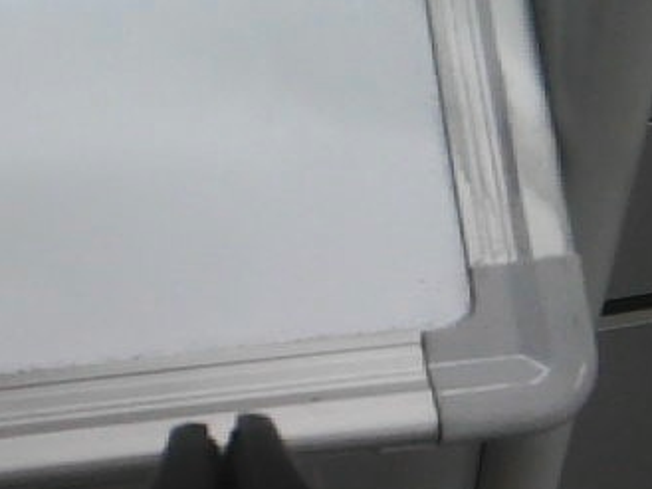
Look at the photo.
<question>I need to know: is the surface at [226, 408] over 13 cm from the camera?</question>
<answer>yes</answer>
<question>Find the distance between the white post at [595, 32] and the camera.</question>
<answer>It's roughly 18.6 cm from the lens.</answer>
<question>depth of the surface at [413, 151]</question>
<answer>It's about 19.6 cm away.</answer>
<question>What depth would a depth sensor at the camera report for the surface at [476, 161]?</question>
<answer>Depth: 19.6 cm.</answer>
